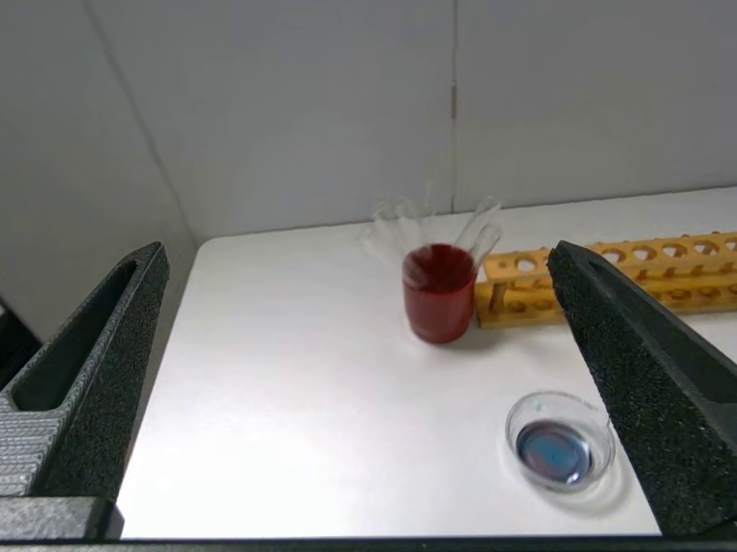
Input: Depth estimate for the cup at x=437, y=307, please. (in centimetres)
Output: 52.7
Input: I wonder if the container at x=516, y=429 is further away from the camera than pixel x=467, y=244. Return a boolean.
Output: false
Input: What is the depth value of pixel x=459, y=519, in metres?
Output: 0.446
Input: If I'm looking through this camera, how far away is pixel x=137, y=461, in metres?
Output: 0.511
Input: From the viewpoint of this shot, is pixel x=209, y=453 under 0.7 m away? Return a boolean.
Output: true
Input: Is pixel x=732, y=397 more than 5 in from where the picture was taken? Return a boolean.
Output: false
